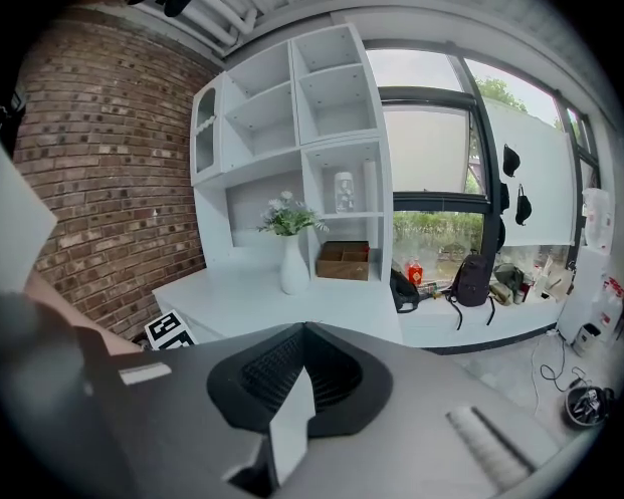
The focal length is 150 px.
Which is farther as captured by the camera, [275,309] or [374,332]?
[275,309]

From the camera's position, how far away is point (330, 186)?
73.9 centimetres

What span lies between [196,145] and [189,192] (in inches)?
12.35

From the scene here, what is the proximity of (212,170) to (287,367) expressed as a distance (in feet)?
2.817

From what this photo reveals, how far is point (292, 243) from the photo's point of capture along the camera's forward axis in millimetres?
471

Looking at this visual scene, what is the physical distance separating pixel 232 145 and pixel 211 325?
0.824 meters

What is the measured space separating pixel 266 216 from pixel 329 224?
0.468m

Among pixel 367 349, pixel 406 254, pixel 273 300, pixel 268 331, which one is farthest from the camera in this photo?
pixel 406 254

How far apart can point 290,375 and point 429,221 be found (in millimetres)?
1322

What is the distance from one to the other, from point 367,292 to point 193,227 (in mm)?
1076

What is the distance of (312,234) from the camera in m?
0.580

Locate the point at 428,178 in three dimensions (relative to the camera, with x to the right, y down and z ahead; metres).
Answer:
(0.883, -0.536, 0.925)

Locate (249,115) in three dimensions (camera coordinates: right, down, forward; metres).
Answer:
(-0.318, -0.697, 0.598)

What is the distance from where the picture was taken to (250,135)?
74.8 centimetres

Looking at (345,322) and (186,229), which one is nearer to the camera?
(345,322)

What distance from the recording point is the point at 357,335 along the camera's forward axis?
0.286 feet

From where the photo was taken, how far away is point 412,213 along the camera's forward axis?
3.299 ft

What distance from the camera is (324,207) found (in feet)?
2.461

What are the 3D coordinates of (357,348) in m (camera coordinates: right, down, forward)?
(0.024, 0.053, 0.071)

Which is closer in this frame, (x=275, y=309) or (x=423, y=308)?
(x=275, y=309)

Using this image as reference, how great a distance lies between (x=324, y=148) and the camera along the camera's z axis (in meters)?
0.459

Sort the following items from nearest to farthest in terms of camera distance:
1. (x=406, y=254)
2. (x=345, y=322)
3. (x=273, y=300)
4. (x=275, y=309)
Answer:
(x=345, y=322) → (x=275, y=309) → (x=273, y=300) → (x=406, y=254)

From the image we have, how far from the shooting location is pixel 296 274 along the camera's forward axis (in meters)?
0.477
